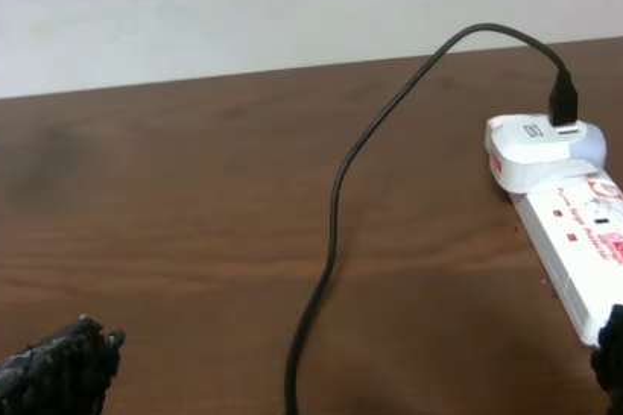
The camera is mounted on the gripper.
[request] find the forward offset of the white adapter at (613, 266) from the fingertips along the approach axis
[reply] About 6.0 inches.
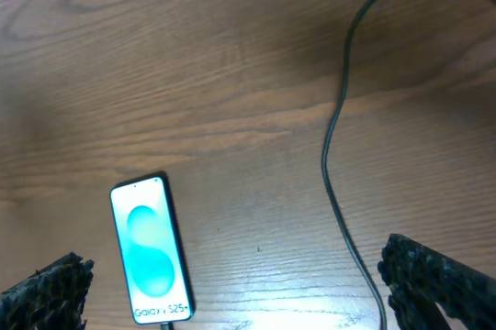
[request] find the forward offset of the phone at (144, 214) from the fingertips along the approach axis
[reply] About 8.2 inches.
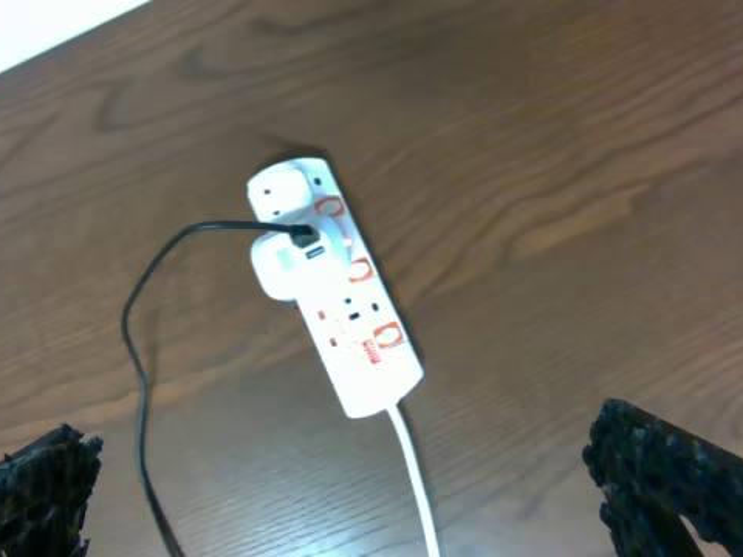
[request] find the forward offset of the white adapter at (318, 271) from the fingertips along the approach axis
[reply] About 10.1 inches.
